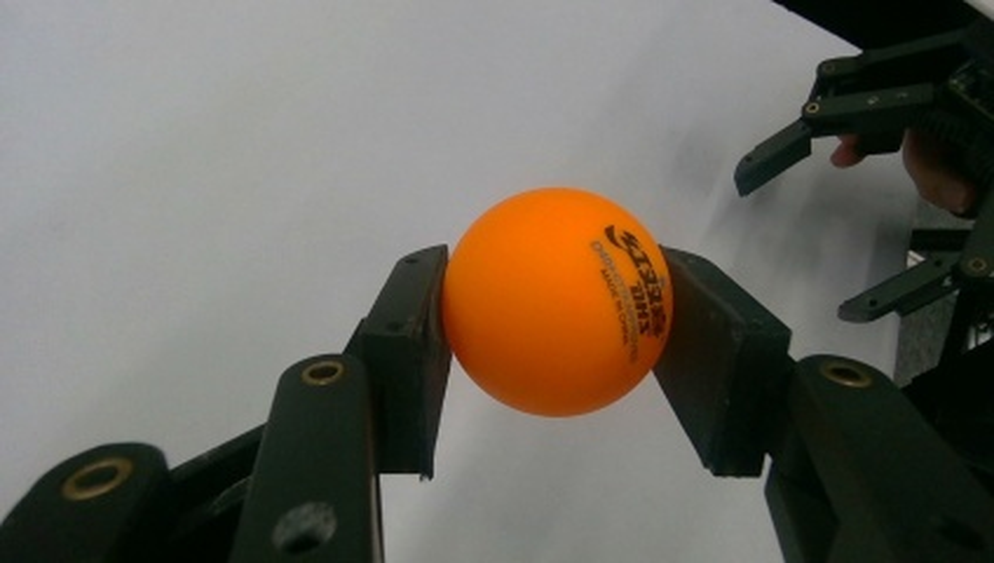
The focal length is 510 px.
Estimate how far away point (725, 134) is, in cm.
31.2
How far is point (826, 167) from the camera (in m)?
0.318
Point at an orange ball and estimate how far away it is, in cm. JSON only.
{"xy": [556, 292], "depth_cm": 8.2}
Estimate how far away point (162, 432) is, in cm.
18.5
